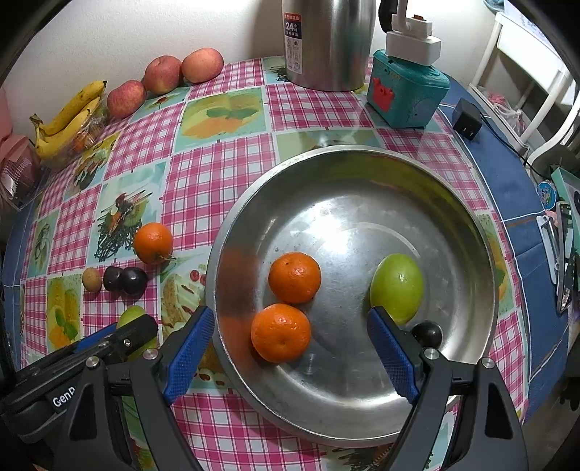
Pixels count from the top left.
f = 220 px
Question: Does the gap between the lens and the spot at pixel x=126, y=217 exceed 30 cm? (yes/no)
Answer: no

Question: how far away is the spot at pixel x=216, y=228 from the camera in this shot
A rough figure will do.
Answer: Measured from the camera, the spot at pixel x=216, y=228 is 19 cm away.

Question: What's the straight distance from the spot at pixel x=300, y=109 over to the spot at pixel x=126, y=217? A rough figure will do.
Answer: The spot at pixel x=300, y=109 and the spot at pixel x=126, y=217 are 24 cm apart.

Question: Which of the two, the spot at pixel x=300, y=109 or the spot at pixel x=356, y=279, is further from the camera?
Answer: In this photo, of the spot at pixel x=300, y=109 and the spot at pixel x=356, y=279, the more distant one is the spot at pixel x=300, y=109.

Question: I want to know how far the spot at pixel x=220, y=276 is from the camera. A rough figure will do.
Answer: In camera coordinates, the spot at pixel x=220, y=276 has a depth of 15 cm.

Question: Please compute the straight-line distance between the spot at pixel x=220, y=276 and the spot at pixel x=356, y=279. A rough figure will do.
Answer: The real-world distance between the spot at pixel x=220, y=276 and the spot at pixel x=356, y=279 is approximately 10 cm.

